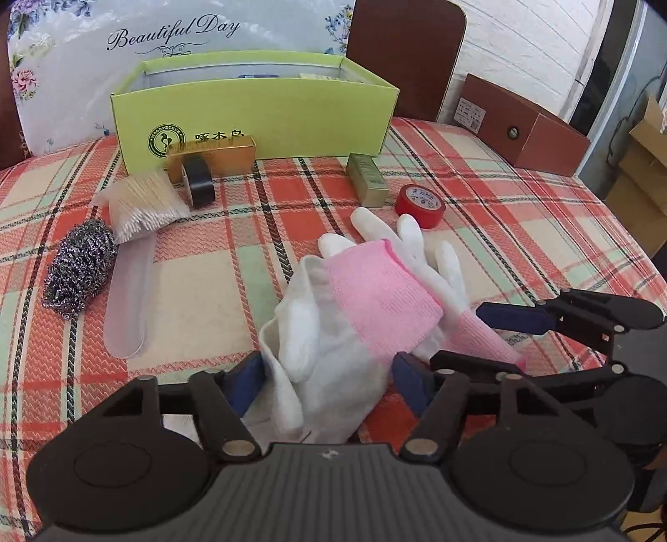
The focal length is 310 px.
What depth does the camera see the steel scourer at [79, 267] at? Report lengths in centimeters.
Maybe 14.1 centimeters.
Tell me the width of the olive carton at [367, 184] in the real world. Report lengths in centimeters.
Maybe 2.8 centimeters.
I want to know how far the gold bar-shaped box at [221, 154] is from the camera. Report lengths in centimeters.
Depth: 24.5 centimeters.
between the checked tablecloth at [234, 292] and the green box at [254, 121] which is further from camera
The green box is more distant.
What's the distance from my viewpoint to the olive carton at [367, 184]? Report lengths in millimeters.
Maybe 259 millimeters.
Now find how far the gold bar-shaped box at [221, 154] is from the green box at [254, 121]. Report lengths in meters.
Estimated: 0.045 meters.
